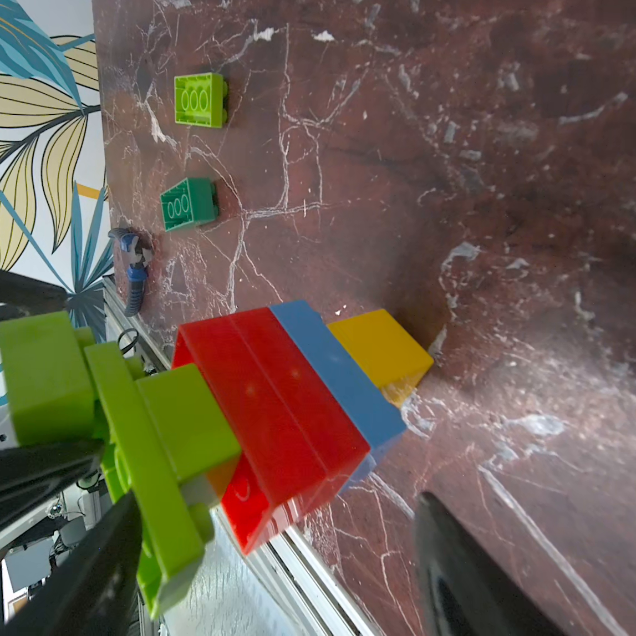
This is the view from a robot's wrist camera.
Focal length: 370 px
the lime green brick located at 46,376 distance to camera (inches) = 4.1
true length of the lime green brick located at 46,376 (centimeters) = 3.6
